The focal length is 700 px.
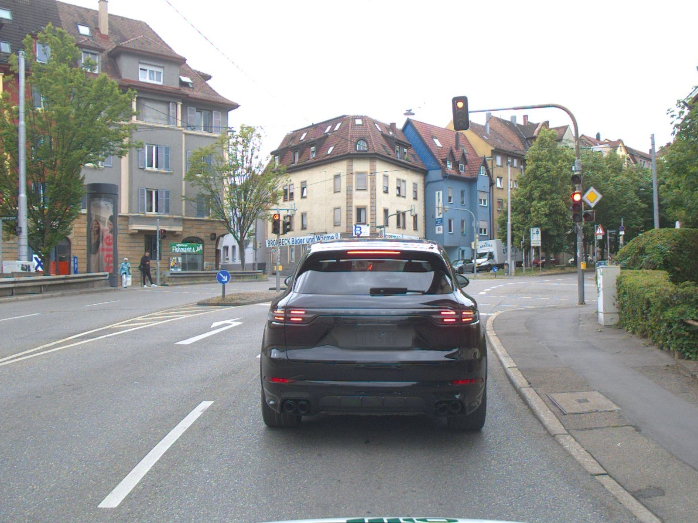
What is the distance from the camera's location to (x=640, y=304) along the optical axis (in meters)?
10.7

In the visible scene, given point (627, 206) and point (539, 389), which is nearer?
point (539, 389)

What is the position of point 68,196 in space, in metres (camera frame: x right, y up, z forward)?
(-11.63, 2.56, 29.49)

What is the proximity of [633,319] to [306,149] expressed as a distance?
66638 mm

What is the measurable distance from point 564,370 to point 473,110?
15.3 meters

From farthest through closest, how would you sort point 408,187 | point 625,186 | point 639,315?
point 408,187 → point 625,186 → point 639,315

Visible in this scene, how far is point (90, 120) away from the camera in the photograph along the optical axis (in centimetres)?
2860

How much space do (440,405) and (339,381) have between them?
0.81 meters

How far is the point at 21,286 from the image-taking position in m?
25.0

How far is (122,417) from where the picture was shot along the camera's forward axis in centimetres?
664

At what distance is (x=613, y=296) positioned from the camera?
12822 millimetres

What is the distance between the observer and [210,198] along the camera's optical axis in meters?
53.9

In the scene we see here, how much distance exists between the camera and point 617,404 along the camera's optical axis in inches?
264

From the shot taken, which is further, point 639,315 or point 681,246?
point 681,246

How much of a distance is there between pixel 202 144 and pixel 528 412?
53021 mm

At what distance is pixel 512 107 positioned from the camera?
21404 millimetres

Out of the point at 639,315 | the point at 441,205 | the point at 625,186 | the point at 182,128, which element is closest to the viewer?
the point at 639,315

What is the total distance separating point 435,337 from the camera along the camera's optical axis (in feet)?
18.3

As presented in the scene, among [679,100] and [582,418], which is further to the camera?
[679,100]

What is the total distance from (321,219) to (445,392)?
221 feet

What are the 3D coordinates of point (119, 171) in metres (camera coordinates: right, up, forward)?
(-17.08, 6.41, 52.87)

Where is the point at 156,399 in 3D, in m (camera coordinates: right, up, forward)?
(-2.02, -1.38, 7.46)

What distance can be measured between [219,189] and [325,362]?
5373 cm
